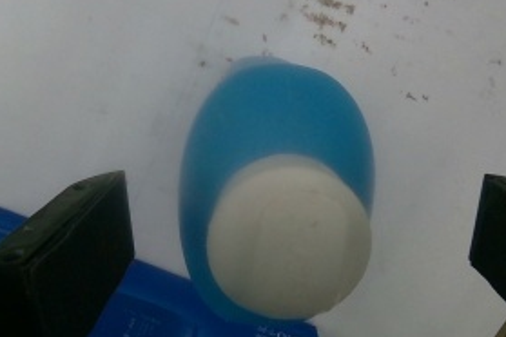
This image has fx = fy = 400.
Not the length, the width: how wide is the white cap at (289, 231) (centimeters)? 3.2 cm
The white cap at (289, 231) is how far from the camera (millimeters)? 73 mm
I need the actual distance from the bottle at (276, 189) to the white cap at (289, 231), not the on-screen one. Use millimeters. 8 mm
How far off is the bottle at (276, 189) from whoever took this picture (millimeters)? 74 mm
